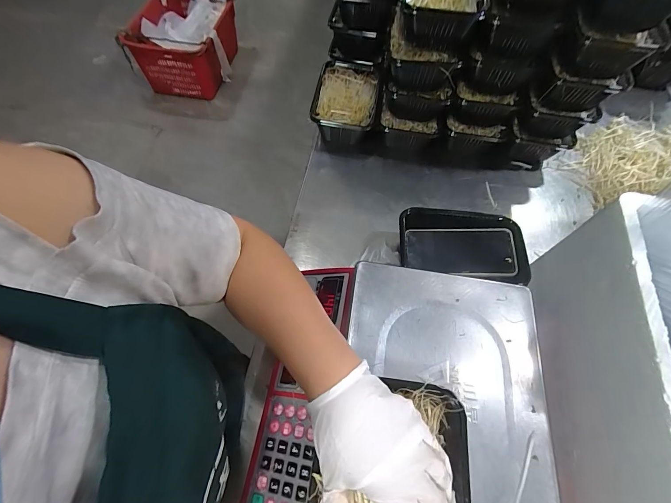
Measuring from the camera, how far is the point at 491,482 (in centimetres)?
30.9

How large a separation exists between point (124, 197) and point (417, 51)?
1.530 ft

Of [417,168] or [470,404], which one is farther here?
[417,168]

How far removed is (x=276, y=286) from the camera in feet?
0.986

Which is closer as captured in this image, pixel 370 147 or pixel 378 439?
pixel 378 439

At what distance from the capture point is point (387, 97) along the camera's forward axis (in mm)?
584

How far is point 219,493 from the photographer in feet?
0.869

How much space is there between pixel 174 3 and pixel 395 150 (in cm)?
219.2

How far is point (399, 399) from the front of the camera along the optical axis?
0.259 m

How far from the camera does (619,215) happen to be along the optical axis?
36.6cm

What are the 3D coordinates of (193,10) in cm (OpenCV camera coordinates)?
(-84.1, -143.3, 196.0)

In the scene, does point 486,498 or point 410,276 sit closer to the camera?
point 486,498

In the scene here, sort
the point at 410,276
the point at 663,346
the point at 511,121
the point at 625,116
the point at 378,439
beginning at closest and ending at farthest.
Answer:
the point at 378,439
the point at 663,346
the point at 410,276
the point at 511,121
the point at 625,116

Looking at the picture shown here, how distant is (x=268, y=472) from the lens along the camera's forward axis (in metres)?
0.357

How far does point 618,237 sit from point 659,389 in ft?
0.526

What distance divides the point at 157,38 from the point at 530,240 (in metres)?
2.162

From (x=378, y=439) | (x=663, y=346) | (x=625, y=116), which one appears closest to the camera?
(x=378, y=439)

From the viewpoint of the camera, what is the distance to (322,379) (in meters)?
0.257

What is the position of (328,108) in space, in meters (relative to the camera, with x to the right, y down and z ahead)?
(-0.012, -0.272, 0.625)

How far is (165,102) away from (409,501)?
87.54 inches

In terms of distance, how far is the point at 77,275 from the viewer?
19.6cm

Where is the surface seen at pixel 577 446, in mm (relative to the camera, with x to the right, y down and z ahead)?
(257, 207, 347)

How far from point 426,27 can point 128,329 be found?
50.3 cm
